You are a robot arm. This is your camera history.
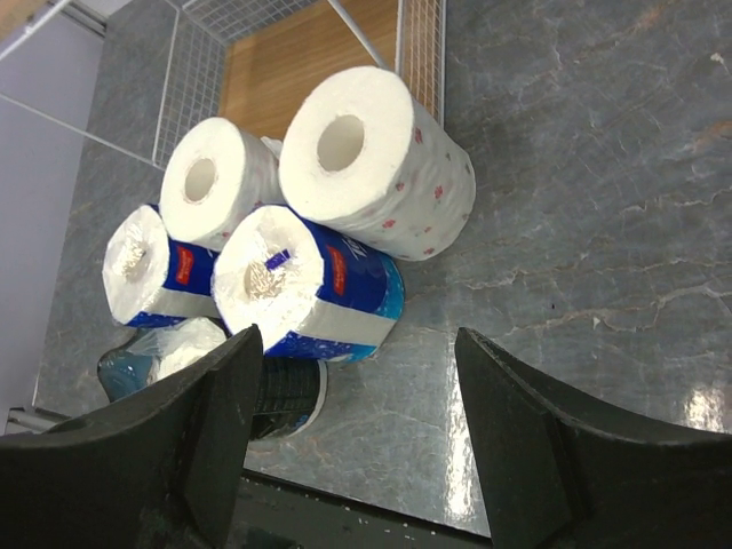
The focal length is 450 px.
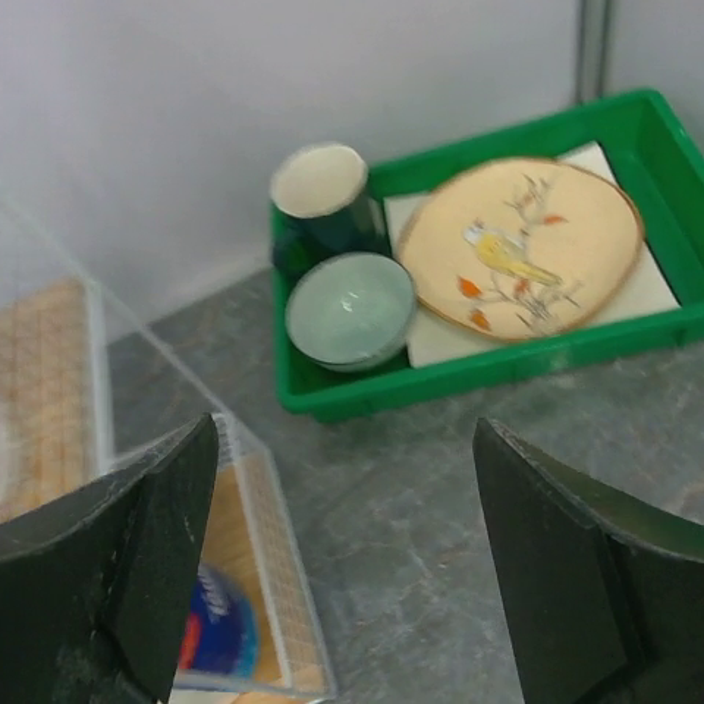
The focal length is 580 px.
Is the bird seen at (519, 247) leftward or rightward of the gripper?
right

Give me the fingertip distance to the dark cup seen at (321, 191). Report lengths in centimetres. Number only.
37.9

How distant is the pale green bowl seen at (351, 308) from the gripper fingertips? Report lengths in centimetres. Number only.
34.6

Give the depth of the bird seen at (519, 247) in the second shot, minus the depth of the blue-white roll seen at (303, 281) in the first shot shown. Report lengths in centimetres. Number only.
21.6

